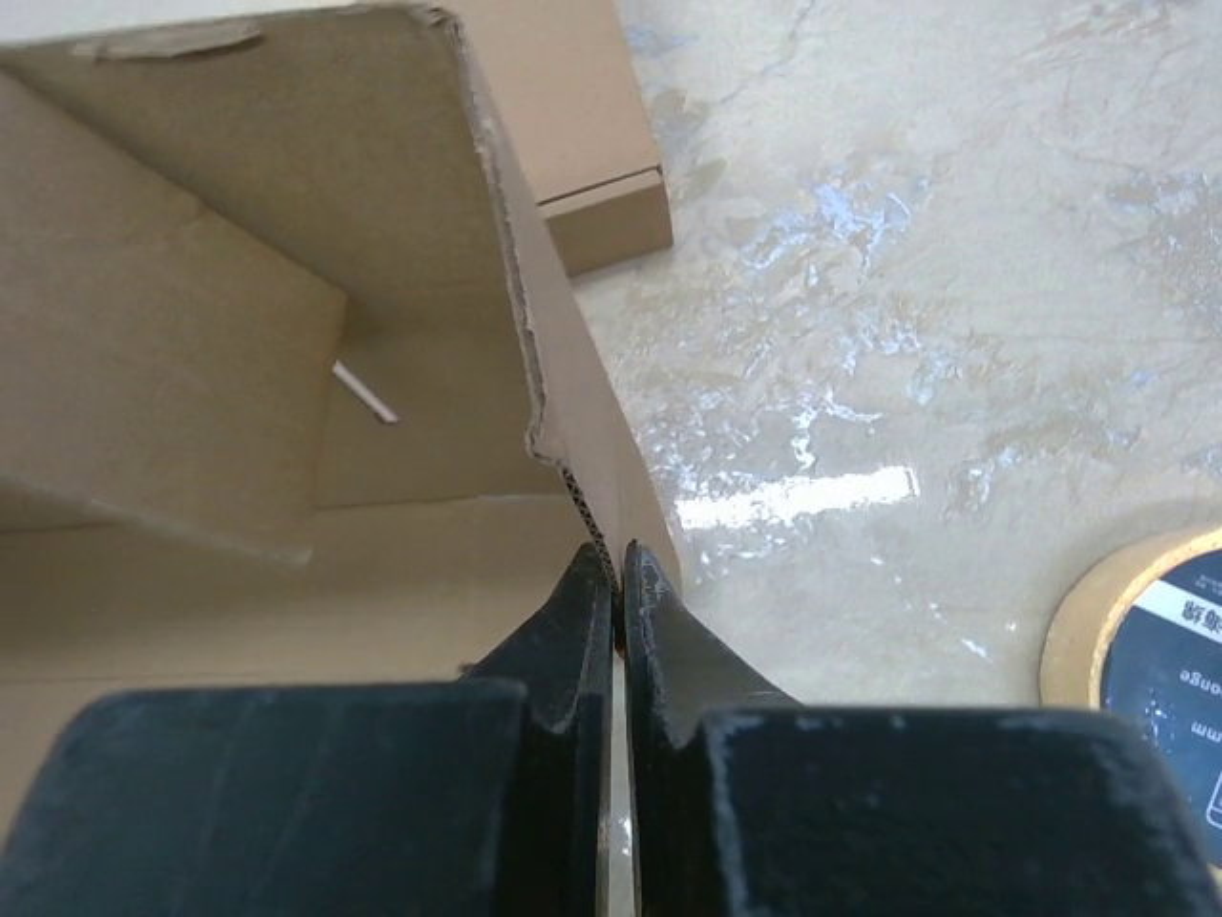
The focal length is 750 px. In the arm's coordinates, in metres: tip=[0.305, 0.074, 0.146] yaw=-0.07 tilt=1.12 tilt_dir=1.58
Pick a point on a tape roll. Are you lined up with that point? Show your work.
Tape roll: pixel (1146, 648)
Spot straight below the gripper: (675, 603)
Gap right in the picture ≈ 0.141 m
Gap up in the picture ≈ -0.016 m
Picture right, in the arm's axes = (cos(yaw), sin(yaw)) = (cos(-0.07), sin(-0.07)) = (0.998, -0.070)
Picture up, in the arm's axes = (-sin(yaw), cos(yaw)) = (0.070, 0.998)
Move = gap right * picture right + gap up * picture up = 0.141 * (0.998, -0.070) + (-0.016) * (0.070, 0.998) = (0.140, -0.026) m
New position = tip + move = (0.305, 0.074) + (0.140, -0.026) = (0.445, 0.048) m
Distance to move = sqrt(0.140^2 + (-0.026)^2) = 0.142 m
Lined up (within 0.02 m)? 0.142 >= 0.02, so no
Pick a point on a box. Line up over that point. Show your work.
Box: pixel (191, 344)
Spot straight below the gripper: (675, 603)
Gap right in the picture ≈ -0.068 m
Gap up in the picture ≈ 0.033 m
Picture right, in the arm's axes = (cos(yaw), sin(yaw)) = (cos(-0.07), sin(-0.07)) = (0.998, -0.070)
Picture up, in the arm's axes = (-sin(yaw), cos(yaw)) = (0.070, 0.998)
Move = gap right * picture right + gap up * picture up = -0.068 * (0.998, -0.070) + 0.033 * (0.070, 0.998) = (-0.066, 0.038) m
New position = tip + move = (0.305, 0.074) + (-0.066, 0.038) = (0.239, 0.112) m
Distance to move = sqrt((-0.066)^2 + 0.038^2) = 0.076 m
Lined up before moving (within 0.02 m)? 0.076 >= 0.02, so no
